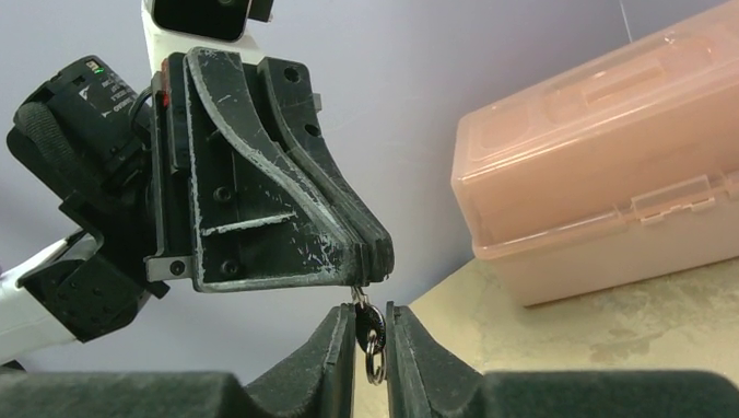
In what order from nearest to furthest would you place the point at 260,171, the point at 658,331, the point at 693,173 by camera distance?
the point at 260,171 < the point at 693,173 < the point at 658,331

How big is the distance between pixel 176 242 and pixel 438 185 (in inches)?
22.61

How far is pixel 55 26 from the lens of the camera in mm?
538

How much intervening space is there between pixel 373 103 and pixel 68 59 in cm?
37.4

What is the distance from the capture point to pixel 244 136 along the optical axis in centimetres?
17.8

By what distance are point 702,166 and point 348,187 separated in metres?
0.432

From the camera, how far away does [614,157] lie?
18.30 inches

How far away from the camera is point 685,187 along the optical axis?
0.450 metres

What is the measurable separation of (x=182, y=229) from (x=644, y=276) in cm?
51.7

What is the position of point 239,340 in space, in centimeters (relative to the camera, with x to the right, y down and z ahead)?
(-19.8, 20.1, 72.5)

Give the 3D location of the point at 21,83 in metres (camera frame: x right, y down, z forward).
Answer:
(-0.396, -0.142, 0.542)

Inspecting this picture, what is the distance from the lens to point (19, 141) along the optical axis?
0.254 meters

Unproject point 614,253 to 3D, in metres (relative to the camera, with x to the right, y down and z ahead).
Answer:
(0.269, 0.049, 0.513)

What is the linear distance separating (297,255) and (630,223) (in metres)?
0.436

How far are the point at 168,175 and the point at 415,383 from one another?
161 millimetres

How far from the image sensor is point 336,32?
0.632 meters

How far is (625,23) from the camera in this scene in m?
0.753

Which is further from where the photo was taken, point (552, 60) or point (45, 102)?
point (552, 60)

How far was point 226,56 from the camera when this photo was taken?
7.89 inches

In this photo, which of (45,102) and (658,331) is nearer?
(45,102)

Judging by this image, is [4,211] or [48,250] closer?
[48,250]

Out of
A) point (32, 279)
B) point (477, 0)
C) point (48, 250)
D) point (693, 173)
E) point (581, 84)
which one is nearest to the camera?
point (32, 279)

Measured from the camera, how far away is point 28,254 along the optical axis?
59.6 cm
